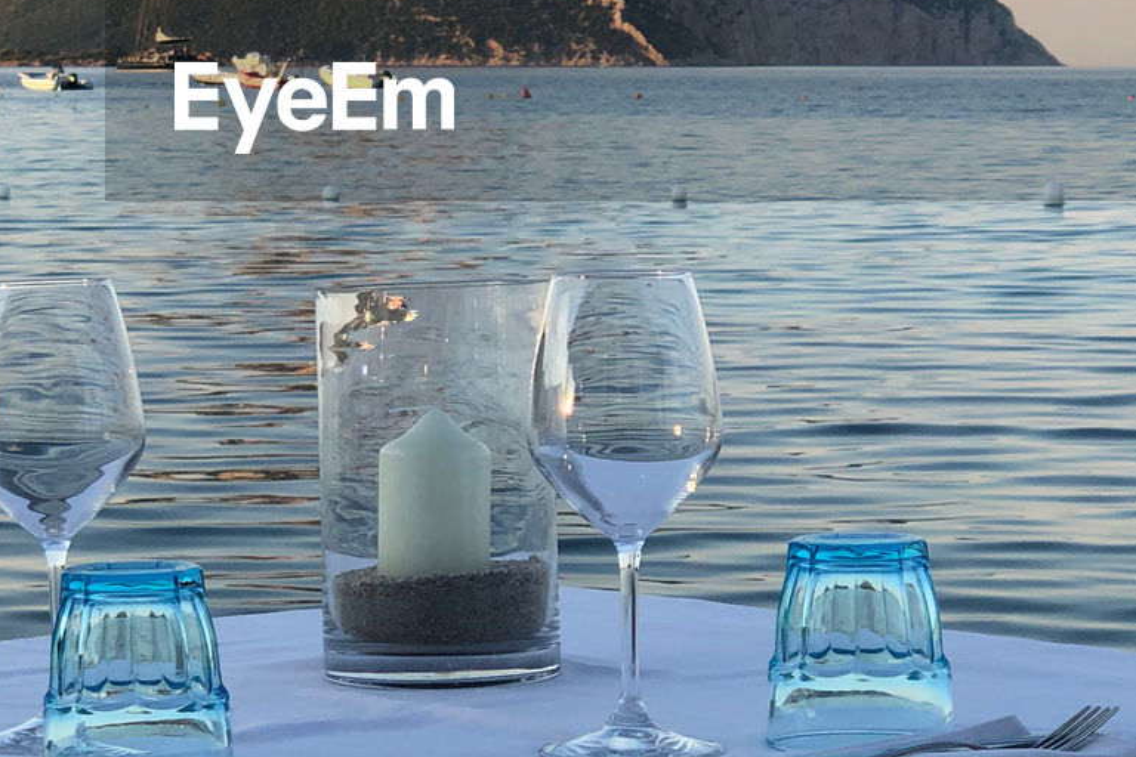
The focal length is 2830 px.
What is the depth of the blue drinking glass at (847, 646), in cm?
178.5
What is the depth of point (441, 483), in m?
1.968
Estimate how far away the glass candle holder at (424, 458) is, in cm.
200.8
